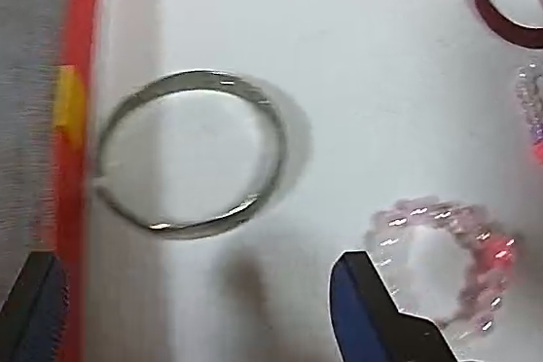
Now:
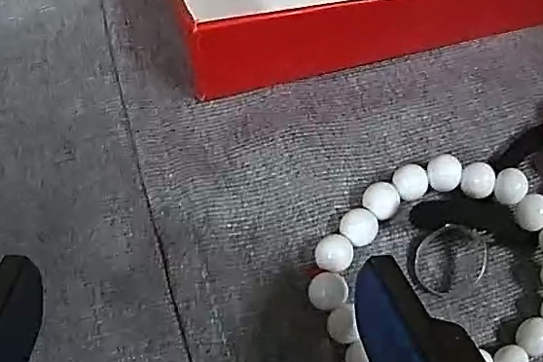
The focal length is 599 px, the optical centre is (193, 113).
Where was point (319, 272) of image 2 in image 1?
out of view
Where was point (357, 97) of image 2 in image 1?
out of view
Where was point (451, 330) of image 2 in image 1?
on the gripper
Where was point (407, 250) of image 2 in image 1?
out of view
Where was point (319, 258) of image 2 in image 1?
out of view
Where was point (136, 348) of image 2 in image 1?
out of view
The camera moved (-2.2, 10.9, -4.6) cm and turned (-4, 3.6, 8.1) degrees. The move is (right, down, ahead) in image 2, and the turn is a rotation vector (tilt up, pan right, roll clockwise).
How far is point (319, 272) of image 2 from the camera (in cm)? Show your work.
Match in image 1: out of view, so can't triangulate
Depth ~ 14.5 cm
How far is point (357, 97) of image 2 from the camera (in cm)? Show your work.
Match in image 1: out of view, so can't triangulate
Depth ~ 17.3 cm
